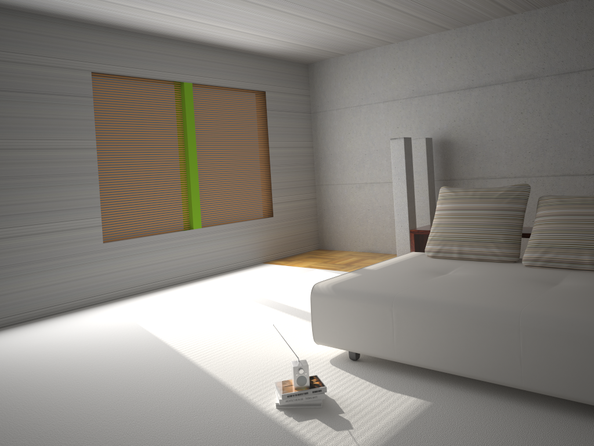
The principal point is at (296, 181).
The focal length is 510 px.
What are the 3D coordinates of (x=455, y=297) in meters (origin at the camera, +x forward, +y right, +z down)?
(3.10, 0.95, 0.70)

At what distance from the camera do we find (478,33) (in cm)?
677

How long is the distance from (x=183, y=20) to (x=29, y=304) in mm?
3454

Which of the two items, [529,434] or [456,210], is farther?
[456,210]

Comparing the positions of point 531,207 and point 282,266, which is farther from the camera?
point 282,266

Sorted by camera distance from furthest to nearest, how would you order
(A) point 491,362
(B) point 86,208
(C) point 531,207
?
(C) point 531,207, (B) point 86,208, (A) point 491,362

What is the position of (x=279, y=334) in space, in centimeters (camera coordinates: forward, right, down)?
(424, -15, 126)

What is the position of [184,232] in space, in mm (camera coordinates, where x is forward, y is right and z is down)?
(6639, -1453, 655)

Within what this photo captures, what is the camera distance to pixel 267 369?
351 centimetres

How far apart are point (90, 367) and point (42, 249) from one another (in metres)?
2.01

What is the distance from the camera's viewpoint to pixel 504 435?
2484 millimetres

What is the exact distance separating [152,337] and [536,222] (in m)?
3.28

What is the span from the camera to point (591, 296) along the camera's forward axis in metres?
2.94

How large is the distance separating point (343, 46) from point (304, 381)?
5632 millimetres

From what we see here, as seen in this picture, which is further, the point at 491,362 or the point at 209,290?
the point at 209,290

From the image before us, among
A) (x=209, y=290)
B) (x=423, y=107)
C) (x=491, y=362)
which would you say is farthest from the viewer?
(x=423, y=107)

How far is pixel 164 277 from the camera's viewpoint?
639 centimetres

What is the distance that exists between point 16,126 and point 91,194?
1047 millimetres

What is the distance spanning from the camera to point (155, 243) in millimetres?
6307

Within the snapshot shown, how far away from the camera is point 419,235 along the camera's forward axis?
16.3ft

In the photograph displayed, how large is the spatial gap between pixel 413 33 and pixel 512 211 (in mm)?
3712

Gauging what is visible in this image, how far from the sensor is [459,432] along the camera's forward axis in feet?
8.33

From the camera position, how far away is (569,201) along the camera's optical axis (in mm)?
3917
